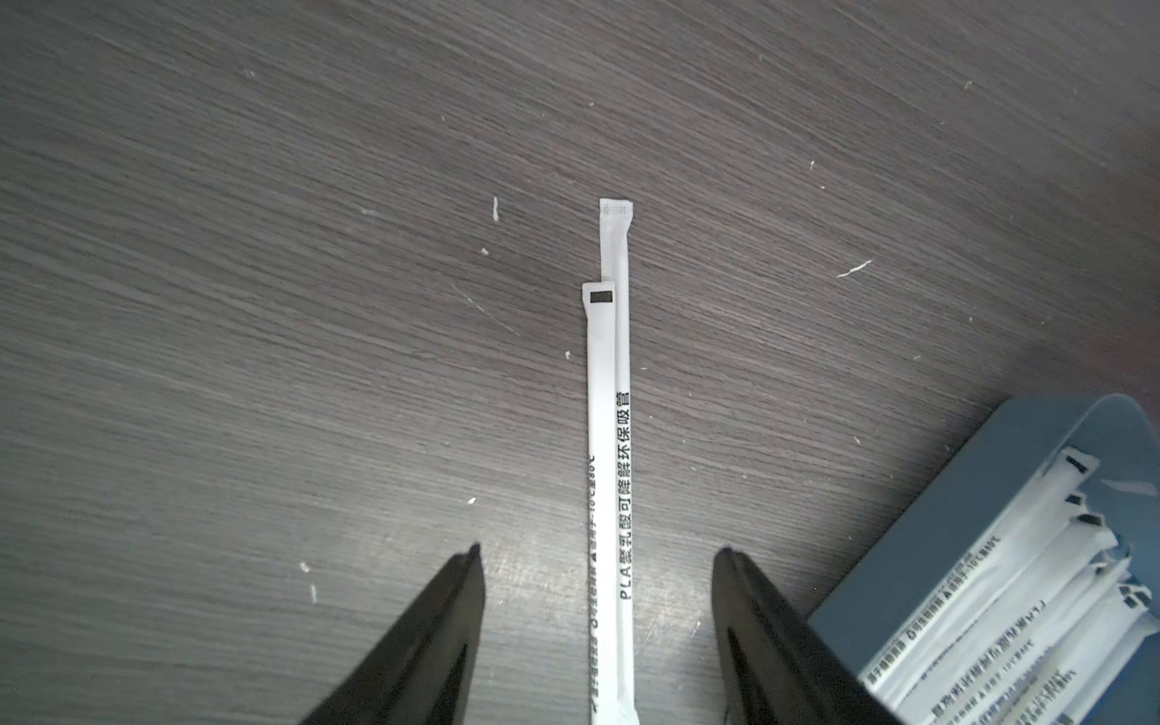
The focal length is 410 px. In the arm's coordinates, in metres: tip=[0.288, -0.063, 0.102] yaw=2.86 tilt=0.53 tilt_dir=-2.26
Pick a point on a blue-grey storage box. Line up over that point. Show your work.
Blue-grey storage box: at (1033, 426)
Where the gripper would land: (544, 475)
Offset right in the picture ≈ 0.252 m
Offset up in the picture ≈ 0.014 m
Picture right, in the arm's axes = (cos(yaw), sin(yaw)) = (cos(2.86), sin(2.86)) = (-0.961, 0.278)
Picture up, in the arm's axes = (-sin(yaw), cos(yaw)) = (-0.278, -0.961)
Move = offset right · picture right + offset up · picture up = 0.252 · (-0.961, 0.278) + 0.014 · (-0.278, -0.961) = (-0.246, 0.057) m
New position = tip + move = (0.288, -0.063) + (-0.246, 0.057) = (0.042, -0.006) m
Distance to move = √((-0.246)² + 0.057²) = 0.253 m
Lined up before moving (within 0.02 m)? 0.253 ≥ 0.02, so no
